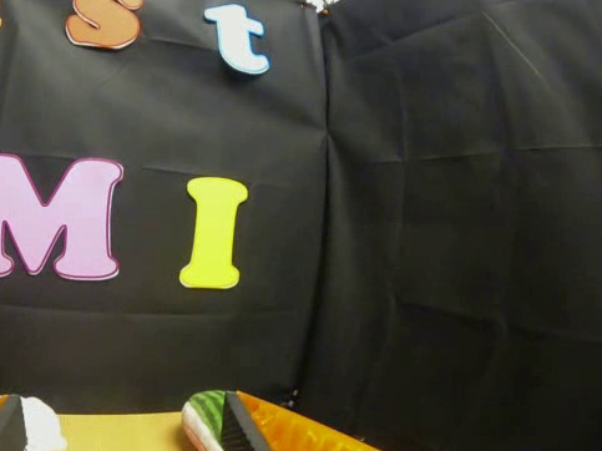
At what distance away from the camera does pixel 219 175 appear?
1024 millimetres

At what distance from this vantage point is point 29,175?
74.0 cm

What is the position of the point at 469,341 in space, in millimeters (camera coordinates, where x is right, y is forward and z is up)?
(390, 805, -268)

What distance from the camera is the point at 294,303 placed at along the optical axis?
116.0 centimetres

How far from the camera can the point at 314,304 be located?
3.931 feet

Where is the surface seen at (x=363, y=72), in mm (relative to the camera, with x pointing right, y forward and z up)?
(218, 1123, 492)

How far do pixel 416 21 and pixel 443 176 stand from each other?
47.7 cm

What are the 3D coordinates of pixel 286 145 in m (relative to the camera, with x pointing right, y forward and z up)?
(-0.033, 1.151, 0.258)

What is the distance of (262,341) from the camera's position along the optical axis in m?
1.09

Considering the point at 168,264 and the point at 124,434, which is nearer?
the point at 124,434

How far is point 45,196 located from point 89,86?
1.080 ft

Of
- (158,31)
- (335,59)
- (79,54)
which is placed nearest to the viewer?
(79,54)

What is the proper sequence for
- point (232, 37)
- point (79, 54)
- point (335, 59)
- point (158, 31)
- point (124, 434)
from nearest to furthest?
point (124, 434) < point (79, 54) < point (158, 31) < point (232, 37) < point (335, 59)

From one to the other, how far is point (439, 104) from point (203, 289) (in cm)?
78.8

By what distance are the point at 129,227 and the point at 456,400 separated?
0.89 metres

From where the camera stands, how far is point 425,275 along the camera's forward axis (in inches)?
36.70

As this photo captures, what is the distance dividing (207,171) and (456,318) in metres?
0.72

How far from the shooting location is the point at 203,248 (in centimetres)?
99.1

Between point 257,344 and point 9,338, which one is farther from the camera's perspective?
point 257,344

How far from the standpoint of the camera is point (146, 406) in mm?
888

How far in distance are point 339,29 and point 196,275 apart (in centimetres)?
97.7

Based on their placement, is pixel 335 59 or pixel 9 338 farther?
pixel 335 59

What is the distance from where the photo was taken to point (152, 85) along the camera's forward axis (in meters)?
0.93
